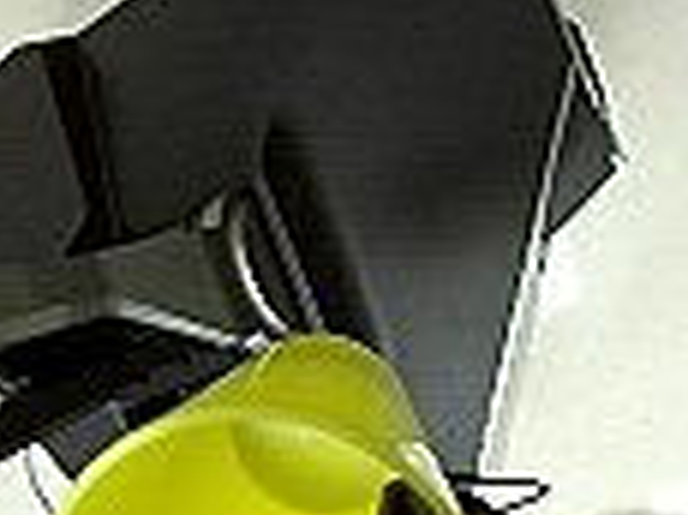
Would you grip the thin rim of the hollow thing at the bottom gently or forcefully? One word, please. Gently
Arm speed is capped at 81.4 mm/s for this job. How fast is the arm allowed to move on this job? At most 81.4 mm/s
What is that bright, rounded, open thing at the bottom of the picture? It looks like a yellow-green cup or bowl.
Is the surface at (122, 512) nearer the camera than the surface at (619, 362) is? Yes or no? yes
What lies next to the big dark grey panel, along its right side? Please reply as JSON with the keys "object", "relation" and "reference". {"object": "pale off-white surface", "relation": "next to", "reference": "big dark grey panel"}
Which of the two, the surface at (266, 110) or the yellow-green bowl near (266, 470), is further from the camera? the surface at (266, 110)
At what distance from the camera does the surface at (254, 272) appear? 35.4 cm
